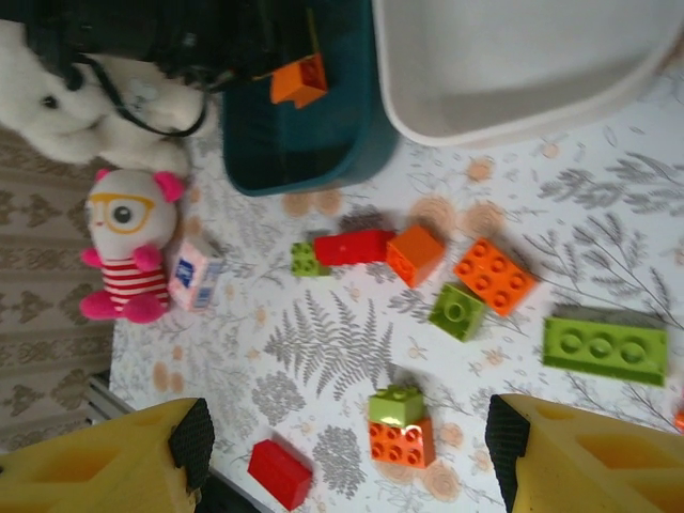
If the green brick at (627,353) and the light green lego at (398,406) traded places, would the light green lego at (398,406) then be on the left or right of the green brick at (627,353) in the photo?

right

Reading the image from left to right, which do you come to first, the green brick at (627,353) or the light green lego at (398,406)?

the light green lego

